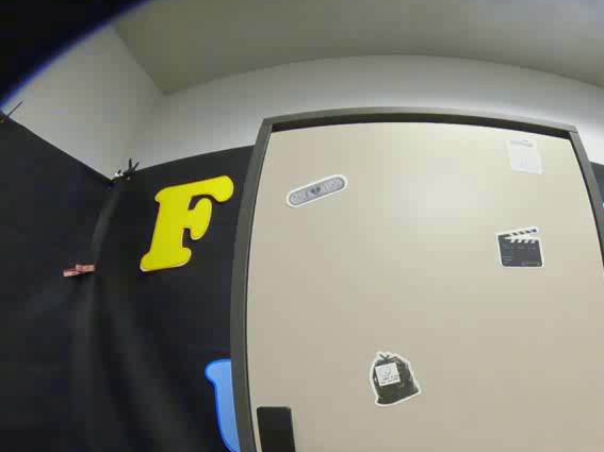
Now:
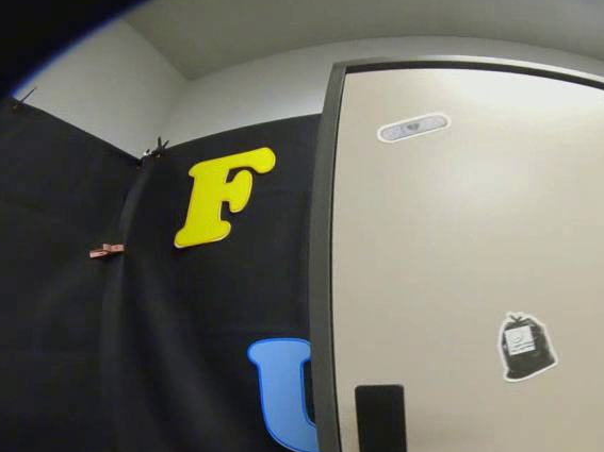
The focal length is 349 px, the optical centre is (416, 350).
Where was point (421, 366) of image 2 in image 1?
[310, 392]
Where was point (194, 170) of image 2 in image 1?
[160, 195]
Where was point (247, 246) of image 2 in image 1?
[206, 271]
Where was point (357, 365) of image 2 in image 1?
[268, 390]
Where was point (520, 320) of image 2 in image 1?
[388, 358]
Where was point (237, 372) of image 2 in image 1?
[195, 389]
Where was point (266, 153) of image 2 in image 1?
[225, 182]
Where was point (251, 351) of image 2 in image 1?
[209, 370]
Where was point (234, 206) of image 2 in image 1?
[195, 234]
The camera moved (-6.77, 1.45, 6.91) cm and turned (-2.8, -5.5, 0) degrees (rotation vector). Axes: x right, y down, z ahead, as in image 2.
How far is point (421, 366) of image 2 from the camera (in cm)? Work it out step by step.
In image 1: (310, 392)
Lens distortion: too large to triangulate
Depth ≈ 24.0 cm
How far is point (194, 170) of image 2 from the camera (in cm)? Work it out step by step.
In image 1: (160, 195)
Lens distortion: too large to triangulate
Depth ≈ 77.0 cm
